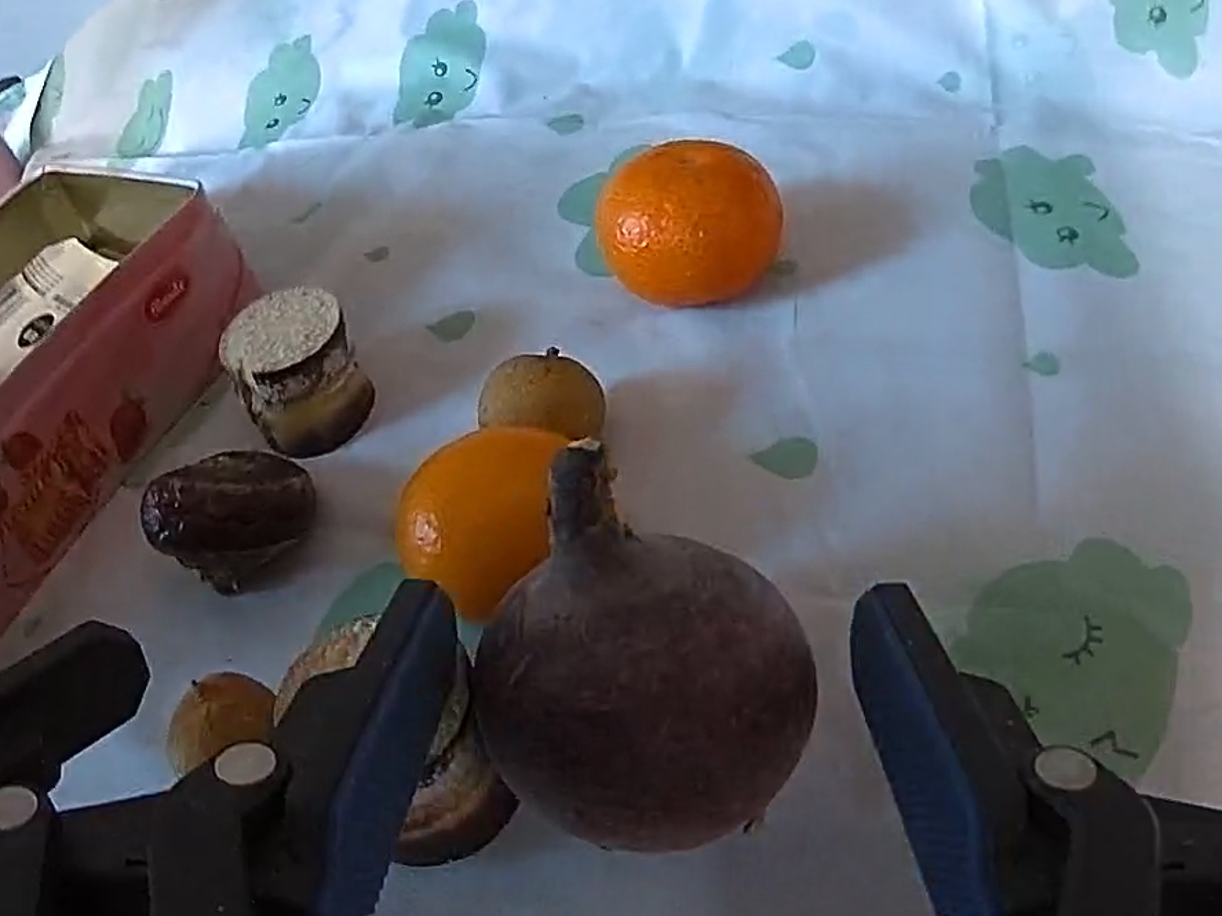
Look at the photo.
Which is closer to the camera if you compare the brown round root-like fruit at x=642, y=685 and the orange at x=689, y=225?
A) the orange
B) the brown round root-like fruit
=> B) the brown round root-like fruit
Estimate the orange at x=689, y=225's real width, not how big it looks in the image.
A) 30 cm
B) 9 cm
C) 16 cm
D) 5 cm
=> D) 5 cm
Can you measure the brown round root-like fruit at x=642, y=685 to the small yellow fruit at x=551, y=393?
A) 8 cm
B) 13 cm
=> A) 8 cm
